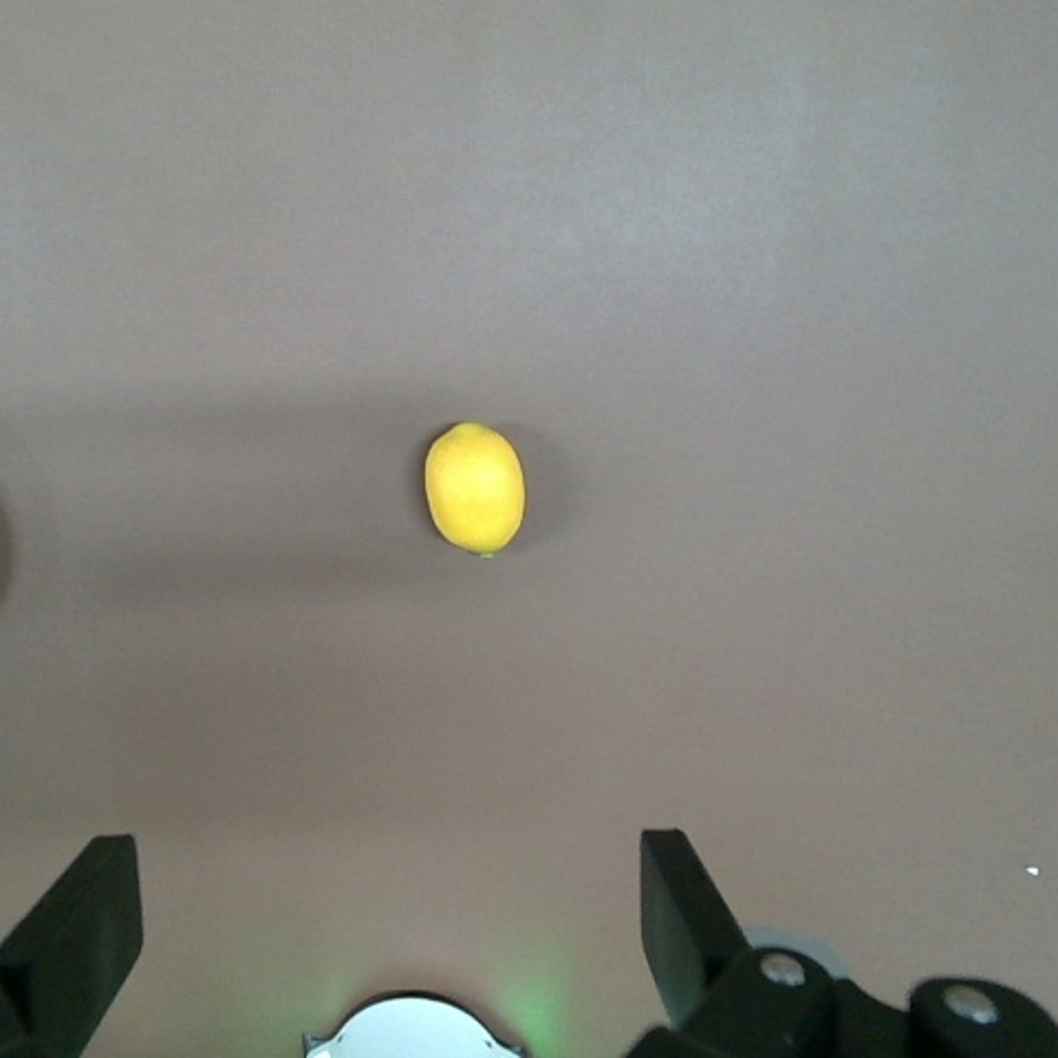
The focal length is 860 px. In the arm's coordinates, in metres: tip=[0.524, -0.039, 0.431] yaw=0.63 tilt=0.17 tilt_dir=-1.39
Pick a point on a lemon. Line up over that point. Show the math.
Lemon: pixel (474, 483)
Going straight down, the gripper lands at: (469, 466)
Gap right in the picture ~ 0.003 m
Gap up in the picture ~ -0.011 m
Picture right, in the arm's axes = (cos(yaw), sin(yaw)) = (cos(0.63), sin(0.63)) = (0.808, 0.589)
Picture up, in the arm's axes = (-sin(yaw), cos(yaw)) = (-0.589, 0.808)
Move = gap right * picture right + gap up * picture up = 0.003 * (0.808, 0.589) + (-0.011) * (-0.589, 0.808) = (0.009, -0.007) m
Target = tip + move = (0.524, -0.039) + (0.009, -0.007) = (0.533, -0.046) m
Distance to move = sqrt(0.009**2 + (-0.007)**2) = 0.011 m
Already lined up (within 0.02 m)? 0.011 < 0.02, so yes
